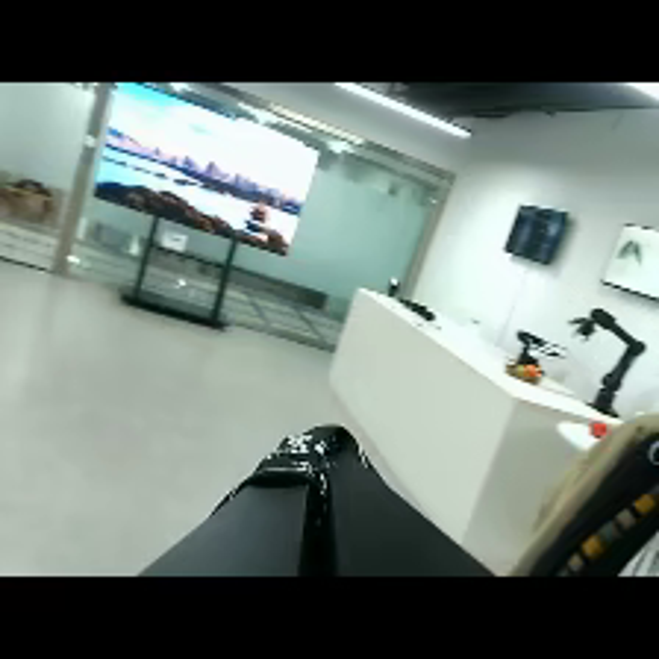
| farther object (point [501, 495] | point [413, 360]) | Point [413, 360] |
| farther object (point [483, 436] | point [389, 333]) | Point [389, 333] |
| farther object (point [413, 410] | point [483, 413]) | Point [413, 410] |
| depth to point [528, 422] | 9.9 feet |
